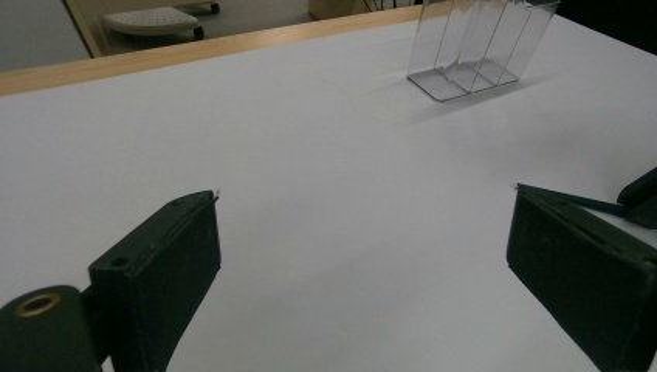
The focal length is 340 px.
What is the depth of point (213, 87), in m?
0.341
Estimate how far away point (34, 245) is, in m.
0.207
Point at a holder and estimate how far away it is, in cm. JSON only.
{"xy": [478, 36], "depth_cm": 30.3}
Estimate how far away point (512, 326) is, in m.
0.189
